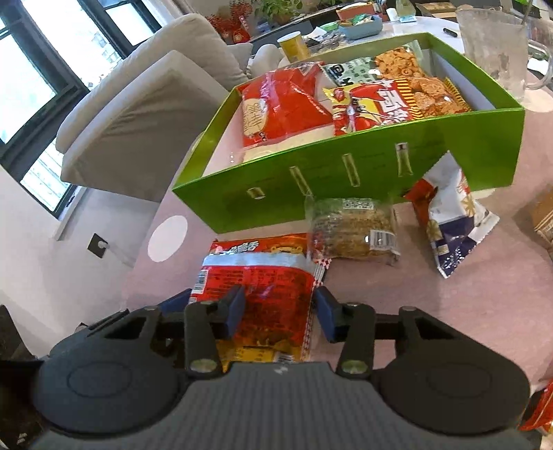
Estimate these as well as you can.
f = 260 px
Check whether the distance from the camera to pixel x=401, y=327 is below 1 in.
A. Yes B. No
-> B
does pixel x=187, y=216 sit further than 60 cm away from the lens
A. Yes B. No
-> B
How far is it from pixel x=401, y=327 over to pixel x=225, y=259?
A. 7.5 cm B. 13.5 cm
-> B
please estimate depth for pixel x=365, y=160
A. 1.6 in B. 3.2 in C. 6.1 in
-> C
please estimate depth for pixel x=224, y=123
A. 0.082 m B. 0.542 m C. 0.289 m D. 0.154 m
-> C
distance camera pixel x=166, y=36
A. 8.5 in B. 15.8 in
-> B
